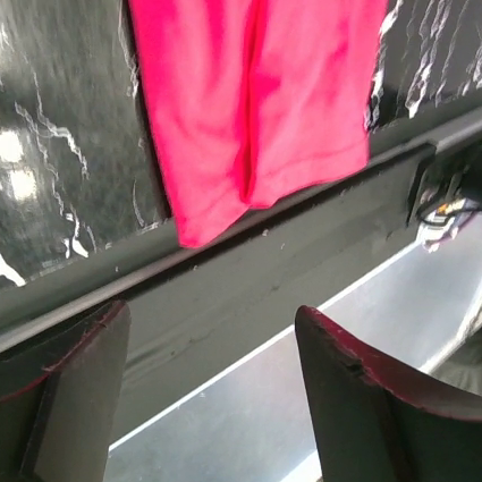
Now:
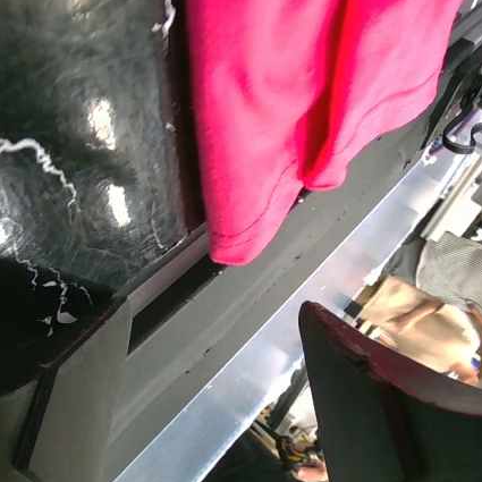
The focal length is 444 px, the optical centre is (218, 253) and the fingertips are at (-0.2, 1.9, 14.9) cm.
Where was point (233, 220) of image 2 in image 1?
[183, 207]
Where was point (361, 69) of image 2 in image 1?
[263, 125]
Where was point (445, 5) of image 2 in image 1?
[335, 97]
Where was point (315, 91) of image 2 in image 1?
[241, 141]
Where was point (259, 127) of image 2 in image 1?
[198, 154]
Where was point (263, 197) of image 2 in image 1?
[207, 200]
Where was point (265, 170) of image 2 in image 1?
[209, 184]
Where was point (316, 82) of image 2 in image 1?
[240, 136]
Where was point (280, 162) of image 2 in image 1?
[223, 184]
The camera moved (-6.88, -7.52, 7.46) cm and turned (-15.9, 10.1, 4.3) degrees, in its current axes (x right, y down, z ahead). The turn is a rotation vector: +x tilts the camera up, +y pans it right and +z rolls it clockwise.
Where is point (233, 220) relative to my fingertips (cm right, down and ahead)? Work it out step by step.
Same point in image 1: (183, 207)
Lens distortion: small
Corrected for the turn = (183, 207) rotated by (15.9, -10.1, -4.3) degrees = (88, 78)
Shift in x = 88 − 233 = -145 px
Pixels from centre = 88 − 218 = -130 px
Depth = (focal length × move right − pixels from centre × move ahead) ÷ shift = (444 × (-6.88) − (-130) × 7.46) ÷ (-145) = (-3054.72 − (-969.8)) ÷ (-145) = -2084.92 ÷ (-145) = 14.4 cm
Right of the camera = (x − centre x) × depth ÷ focal length = (233 − 218) × 14.4 ÷ 444 = 0.5 cm
Down from the camera = (y − centre y) × depth ÷ focal length = (220 − 253) × 14.4 ÷ 444 = -1.1 cm
From the fingertips = (right, down, depth) − fingertips = (0.5, -1.1, 14.4) − (-0.2, 1.9, 14.9) = (0.7, -3.0, -0.5) cm
Between the fingers? no
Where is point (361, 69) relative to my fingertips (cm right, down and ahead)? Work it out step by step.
Same point in image 1: (263, 125)
Lens distortion: small
Corrected for the turn = (263, 125) rotated by (15.9, -10.1, -4.3) degrees = (169, -25)
Shift in x = 169 − 361 = -192 px
Pixels from centre = 169 − 218 = -49 px
Depth = (focal length × move right − pixels from centre × move ahead) ÷ shift = (444 × (-6.88) − (-49) × 7.46) ÷ (-192) = (-3054.72 − (-365.54)) ÷ (-192) = -2689.18 ÷ (-192) = 14.0 cm
Right of the camera = (x − centre x) × depth ÷ focal length = (361 − 218) × 14.0 ÷ 444 = 4.5 cm
Down from the camera = (y − centre y) × depth ÷ focal length = (69 − 253) × 14.0 ÷ 444 = -5.8 cm
From the fingertips = (right, down, depth) − fingertips = (4.5, -5.8, 14.0) − (-0.2, 1.9, 14.9) = (4.7, -7.7, -0.9) cm
Between the fingers? no
